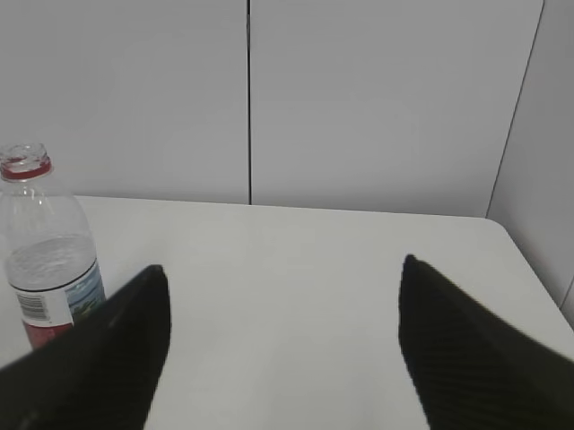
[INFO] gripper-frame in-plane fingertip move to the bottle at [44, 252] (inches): left 6.9 / down 3.9
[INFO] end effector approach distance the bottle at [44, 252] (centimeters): 18.9
